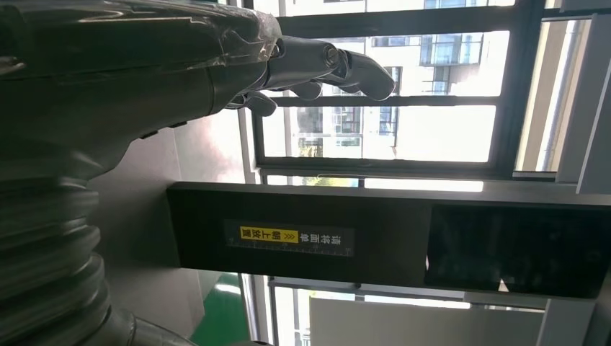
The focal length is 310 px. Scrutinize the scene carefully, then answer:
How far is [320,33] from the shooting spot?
5.853 feet

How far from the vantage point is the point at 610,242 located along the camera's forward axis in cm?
33.3

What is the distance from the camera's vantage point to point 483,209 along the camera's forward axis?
0.352m
